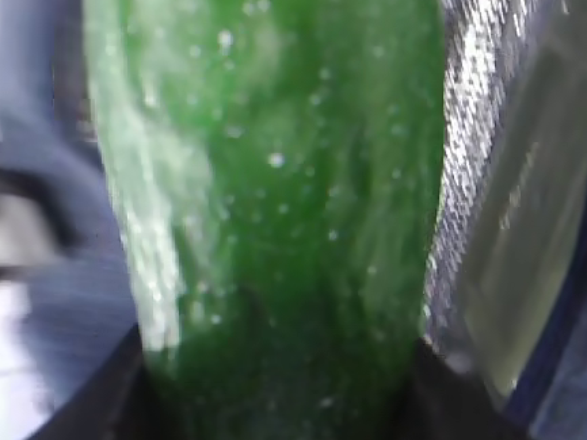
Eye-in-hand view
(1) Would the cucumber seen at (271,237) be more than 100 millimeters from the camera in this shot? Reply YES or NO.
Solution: NO
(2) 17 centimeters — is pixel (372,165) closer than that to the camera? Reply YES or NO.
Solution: YES
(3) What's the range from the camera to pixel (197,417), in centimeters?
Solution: 8.7
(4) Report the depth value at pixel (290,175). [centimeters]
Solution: 7.3
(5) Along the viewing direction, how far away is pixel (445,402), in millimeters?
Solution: 89
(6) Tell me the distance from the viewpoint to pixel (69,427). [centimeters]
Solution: 8.2
